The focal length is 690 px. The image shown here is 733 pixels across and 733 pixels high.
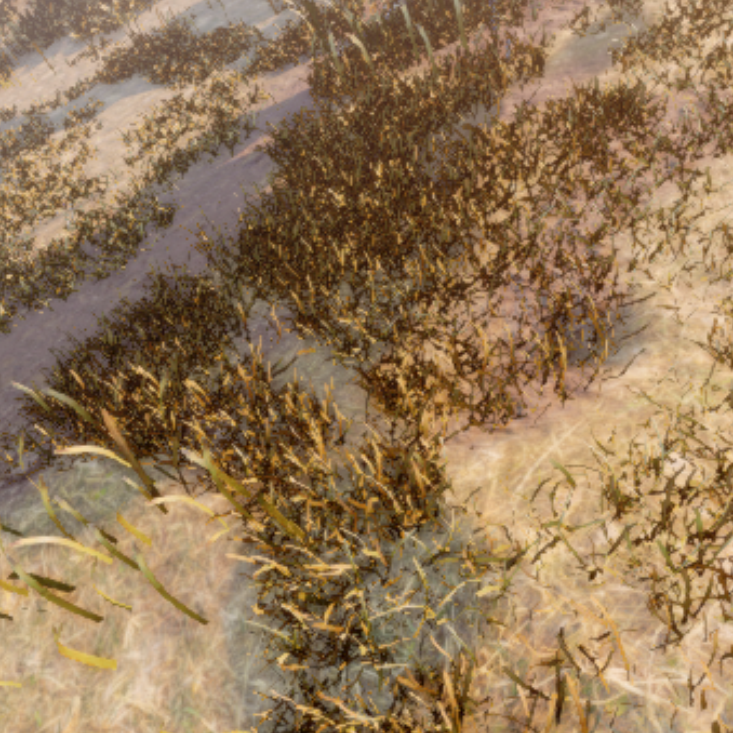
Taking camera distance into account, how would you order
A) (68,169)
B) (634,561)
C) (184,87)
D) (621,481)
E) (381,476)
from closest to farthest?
1. (634,561)
2. (621,481)
3. (381,476)
4. (68,169)
5. (184,87)

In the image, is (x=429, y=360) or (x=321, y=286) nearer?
(x=429, y=360)

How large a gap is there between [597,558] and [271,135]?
11.0m

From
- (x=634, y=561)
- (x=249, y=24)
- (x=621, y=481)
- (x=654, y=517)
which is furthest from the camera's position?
(x=249, y=24)

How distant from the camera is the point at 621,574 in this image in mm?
4264

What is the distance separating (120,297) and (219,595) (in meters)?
5.15

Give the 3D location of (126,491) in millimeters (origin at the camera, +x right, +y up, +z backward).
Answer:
(-2445, -1307, -7071)

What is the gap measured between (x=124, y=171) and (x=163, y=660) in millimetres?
11943

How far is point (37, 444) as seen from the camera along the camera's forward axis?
7589 millimetres

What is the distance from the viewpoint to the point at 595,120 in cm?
879

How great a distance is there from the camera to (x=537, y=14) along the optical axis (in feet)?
40.9

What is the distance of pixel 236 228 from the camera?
10.8 meters

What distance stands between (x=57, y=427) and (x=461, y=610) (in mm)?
5668

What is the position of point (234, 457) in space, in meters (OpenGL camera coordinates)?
(-1.26, -0.90, -6.65)

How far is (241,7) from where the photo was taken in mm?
21403

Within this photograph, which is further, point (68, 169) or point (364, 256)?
point (68, 169)

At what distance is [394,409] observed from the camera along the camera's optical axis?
21.5 feet

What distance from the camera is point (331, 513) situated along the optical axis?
587 cm

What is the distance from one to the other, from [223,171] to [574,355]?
8.44m

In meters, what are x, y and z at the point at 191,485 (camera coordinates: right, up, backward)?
(-1.72, -1.20, -6.82)

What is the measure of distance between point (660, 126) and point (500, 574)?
636 centimetres

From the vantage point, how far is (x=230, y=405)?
726cm

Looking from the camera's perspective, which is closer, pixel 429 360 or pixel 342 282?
pixel 429 360
